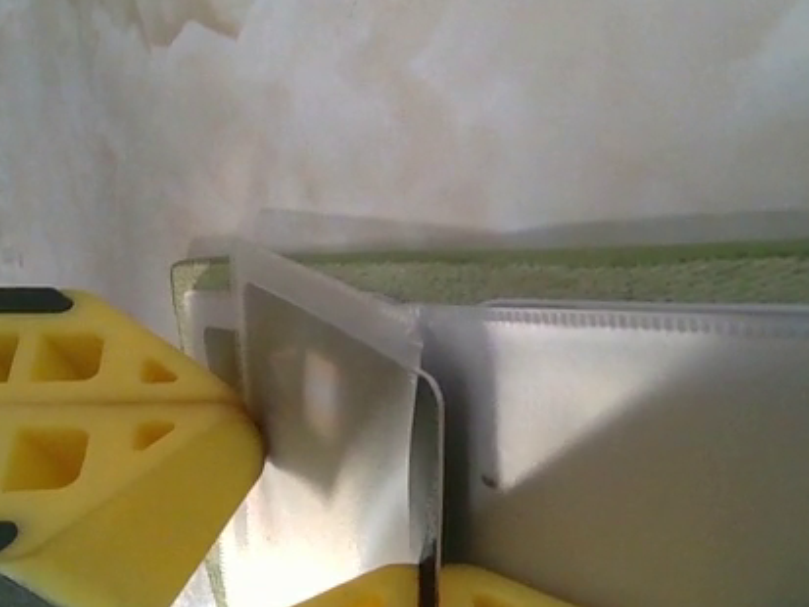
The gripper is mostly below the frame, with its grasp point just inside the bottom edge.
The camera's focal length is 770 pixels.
Q1. Please state the horizontal and vertical adjustment that aligns the gripper's axis with the silver-grey credit card at (429, 461).
A1. right 0.000 meters / up 0.014 meters

Q2. In the wrist-mounted camera's picture, how far above or below the tool's aim does the grey inner pockets at (776, 480) appear?
Options: up 0.031 meters | down 0.031 meters
A2. up 0.031 meters

Q3. Which way, and how far, should the hand shift sideways to be centered on the grey inner pockets at (776, 480)?
Options: left 0.030 meters | right 0.030 meters
A3. right 0.030 meters

